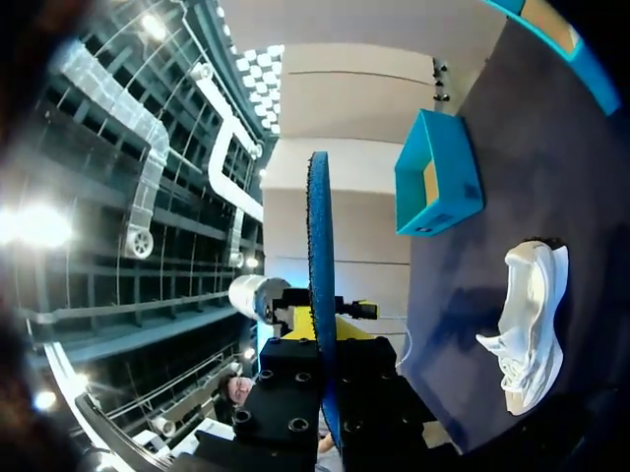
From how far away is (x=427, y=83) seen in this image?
1.67 m

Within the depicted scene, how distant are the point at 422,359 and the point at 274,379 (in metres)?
0.82

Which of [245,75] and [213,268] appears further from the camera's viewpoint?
[213,268]

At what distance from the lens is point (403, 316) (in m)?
2.02

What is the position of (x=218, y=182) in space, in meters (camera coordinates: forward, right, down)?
(4.374, -2.677, -1.445)

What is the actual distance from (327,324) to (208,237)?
6.53 metres

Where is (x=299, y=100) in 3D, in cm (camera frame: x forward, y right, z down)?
(187.4, -31.5, -154.6)

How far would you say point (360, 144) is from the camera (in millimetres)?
2055

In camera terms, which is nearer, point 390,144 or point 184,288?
point 390,144

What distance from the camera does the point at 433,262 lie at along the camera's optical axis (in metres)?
0.70

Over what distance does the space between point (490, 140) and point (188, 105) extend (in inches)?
238.96

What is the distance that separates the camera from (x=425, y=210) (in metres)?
0.49

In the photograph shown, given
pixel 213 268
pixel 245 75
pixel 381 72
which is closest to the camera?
pixel 381 72

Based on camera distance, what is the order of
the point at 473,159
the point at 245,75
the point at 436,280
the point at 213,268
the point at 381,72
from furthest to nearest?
the point at 213,268, the point at 245,75, the point at 381,72, the point at 436,280, the point at 473,159

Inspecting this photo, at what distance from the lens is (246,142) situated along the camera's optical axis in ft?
16.89

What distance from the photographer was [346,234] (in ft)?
6.36

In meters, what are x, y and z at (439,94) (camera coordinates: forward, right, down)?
(1.717, 1.303, -1.730)

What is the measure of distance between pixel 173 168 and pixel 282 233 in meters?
4.13

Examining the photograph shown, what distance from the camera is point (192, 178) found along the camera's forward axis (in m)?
4.46

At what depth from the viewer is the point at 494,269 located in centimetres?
35.4

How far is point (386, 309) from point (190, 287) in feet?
17.52

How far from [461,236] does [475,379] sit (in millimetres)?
402

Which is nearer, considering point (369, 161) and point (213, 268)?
point (369, 161)
